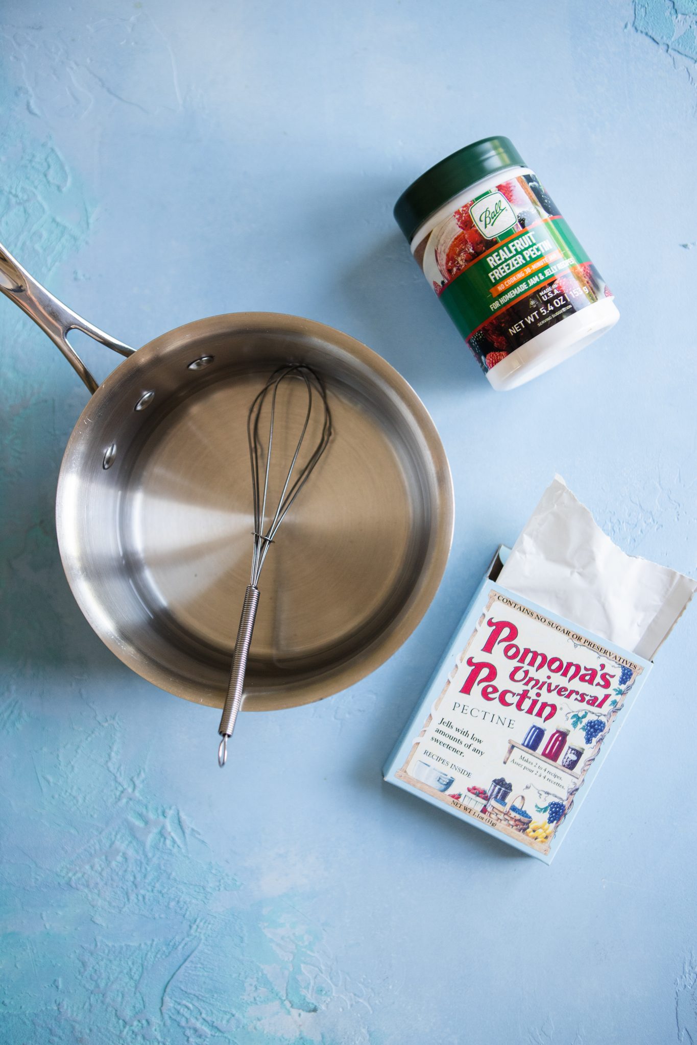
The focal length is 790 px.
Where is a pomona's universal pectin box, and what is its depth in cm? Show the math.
Location: (515, 719)
Opposite edges: (471, 822), (559, 619)
Span in the image = √((559 − 471)² + (822 − 619)²) = 221 px
Physical span ≈ 9.7 cm
Depth = focal length × physical span ÷ span in the image = 790 × 9.7 ÷ 221 = 34.7 cm
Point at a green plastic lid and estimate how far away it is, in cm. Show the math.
Location: (453, 180)
Opposite edges: (395, 218), (510, 141)
Span in the image = √((510 − 395)² + (218 − 141)²) = 138 px
Physical span ≈ 5.6 cm
Depth = focal length × physical span ÷ span in the image = 790 × 5.6 ÷ 138 = 32.1 cm
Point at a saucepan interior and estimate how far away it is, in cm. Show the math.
Location: (200, 513)
Opposite edges: (63, 472), (445, 557)
Span in the image = √((445 − 63)² + (557 − 472)²) = 391 px
Physical span ≈ 17.7 cm
Depth = focal length × physical span ÷ span in the image = 790 × 17.7 ÷ 391 = 35.8 cm
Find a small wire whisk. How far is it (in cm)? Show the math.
Location: (271, 514)
Opposite edges: (220, 765), (302, 364)
Span in the image = √((302 − 220)² + (765 − 364)²) = 409 px
Physical span ≈ 18.6 cm
Depth = focal length × physical span ÷ span in the image = 790 × 18.6 ÷ 409 = 35.9 cm
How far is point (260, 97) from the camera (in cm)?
35.8
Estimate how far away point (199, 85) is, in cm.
35.8
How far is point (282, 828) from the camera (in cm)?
36.7
